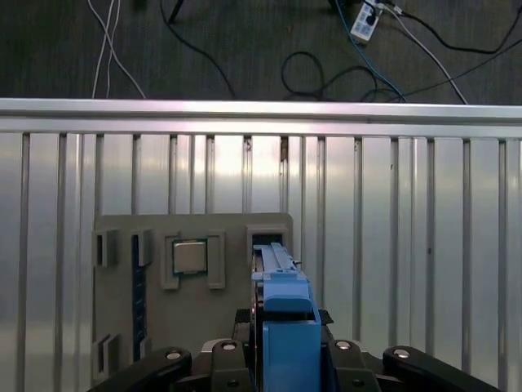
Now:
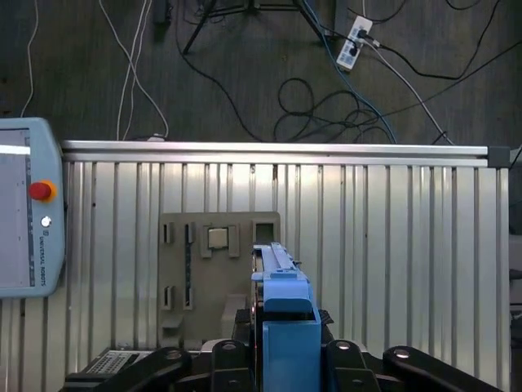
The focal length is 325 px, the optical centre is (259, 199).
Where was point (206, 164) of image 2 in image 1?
[172, 136]
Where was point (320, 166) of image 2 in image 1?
[358, 139]
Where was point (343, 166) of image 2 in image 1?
[395, 139]
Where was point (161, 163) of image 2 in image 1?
[98, 135]
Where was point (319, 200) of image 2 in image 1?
[356, 195]
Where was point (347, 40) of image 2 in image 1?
[364, 5]
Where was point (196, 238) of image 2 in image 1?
[155, 256]
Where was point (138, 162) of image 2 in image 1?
[61, 133]
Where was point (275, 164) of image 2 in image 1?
[284, 136]
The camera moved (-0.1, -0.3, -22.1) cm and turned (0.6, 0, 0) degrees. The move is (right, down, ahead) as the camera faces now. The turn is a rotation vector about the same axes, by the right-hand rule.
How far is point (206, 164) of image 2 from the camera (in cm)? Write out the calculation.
In image 1: (172, 136)
Lens distortion: small
Without the rotation = (172, 136) rotated by (-0.6, 0, 0) degrees = (172, 140)
Parallax in x = 172 − 206 = -34 px
Pixels from centre = 172 − 259 = -87 px
Depth = (focal length × move right − pixels from centre × move ahead) / parallax = (325 × (-0.1) − (-87) × (-22.1)) / (-34) = (-32.5 − 1922.7) / (-34) = -1955.2 / (-34) = 57.5 cm
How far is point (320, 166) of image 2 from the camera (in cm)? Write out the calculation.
In image 1: (358, 139)
Lens distortion: small
Without the rotation = (358, 139) rotated by (-0.6, 0, 0) degrees = (358, 143)
Parallax in x = 358 − 320 = 38 px
Pixels from centre = 358 − 259 = 99 px
Depth = (focal length × move right − pixels from centre × move ahead) / parallax = (325 × (-0.1) − 99 × (-22.1)) / 38 = (-32.5 − (-2187.9)) / 38 = 2155.4 / 38 = 56.7 cm
